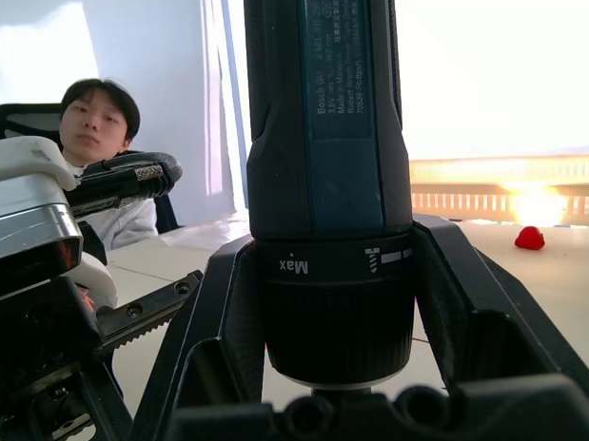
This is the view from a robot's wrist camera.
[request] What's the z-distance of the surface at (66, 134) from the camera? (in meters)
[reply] 0.960 meters.
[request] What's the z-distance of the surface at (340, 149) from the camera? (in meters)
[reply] 0.074 meters.
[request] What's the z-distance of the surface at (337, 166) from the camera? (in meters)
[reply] 0.074 meters.
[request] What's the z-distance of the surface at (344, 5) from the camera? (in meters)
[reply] 0.070 meters.
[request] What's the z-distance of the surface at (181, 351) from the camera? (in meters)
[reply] 0.061 meters.
